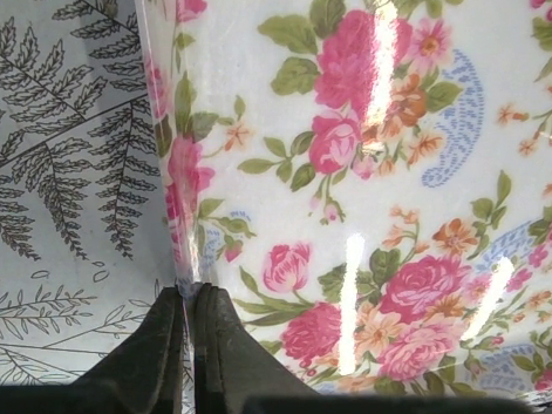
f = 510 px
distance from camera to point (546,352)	23 centimeters
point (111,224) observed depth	13 centimeters
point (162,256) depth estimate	14 centimeters
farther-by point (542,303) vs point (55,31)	10 centimeters
